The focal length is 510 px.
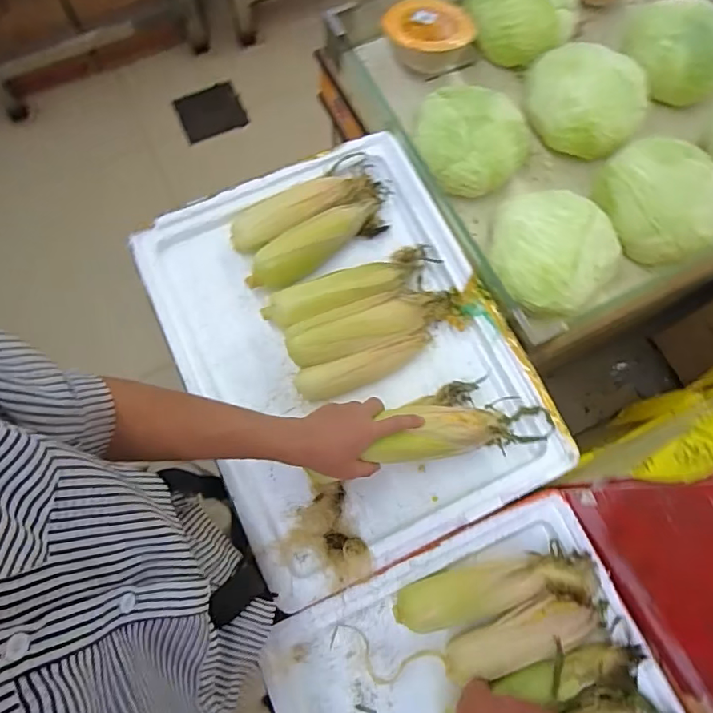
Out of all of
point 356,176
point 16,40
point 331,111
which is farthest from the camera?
point 16,40

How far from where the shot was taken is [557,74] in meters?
0.811

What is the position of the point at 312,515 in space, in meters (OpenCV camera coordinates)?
(-0.060, 0.215, 0.679)

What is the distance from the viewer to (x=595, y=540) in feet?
2.101

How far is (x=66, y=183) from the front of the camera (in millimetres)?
1815

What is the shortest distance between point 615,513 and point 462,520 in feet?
0.599

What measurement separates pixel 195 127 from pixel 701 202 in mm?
1563

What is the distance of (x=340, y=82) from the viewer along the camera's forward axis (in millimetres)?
886

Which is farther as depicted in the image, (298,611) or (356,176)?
(356,176)

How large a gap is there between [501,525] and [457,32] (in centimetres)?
79.8

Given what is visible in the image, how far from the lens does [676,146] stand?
76.7cm

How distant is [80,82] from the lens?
1.738 meters

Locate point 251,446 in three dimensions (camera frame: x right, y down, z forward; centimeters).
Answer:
(-10.8, 9.3, 52.0)

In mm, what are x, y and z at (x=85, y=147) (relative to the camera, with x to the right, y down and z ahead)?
(-930, -715, 1757)

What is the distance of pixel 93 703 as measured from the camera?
28.2 centimetres

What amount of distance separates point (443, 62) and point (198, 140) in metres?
1.131

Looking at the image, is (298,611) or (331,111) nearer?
(298,611)

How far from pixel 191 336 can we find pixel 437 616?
1.631 ft

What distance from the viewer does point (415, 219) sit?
0.784 meters

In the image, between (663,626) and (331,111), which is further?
(331,111)

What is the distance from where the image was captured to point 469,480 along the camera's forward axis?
2.273 ft

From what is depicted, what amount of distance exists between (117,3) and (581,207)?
1.584 m

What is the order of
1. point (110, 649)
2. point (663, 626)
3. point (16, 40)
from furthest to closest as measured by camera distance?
point (16, 40), point (663, 626), point (110, 649)
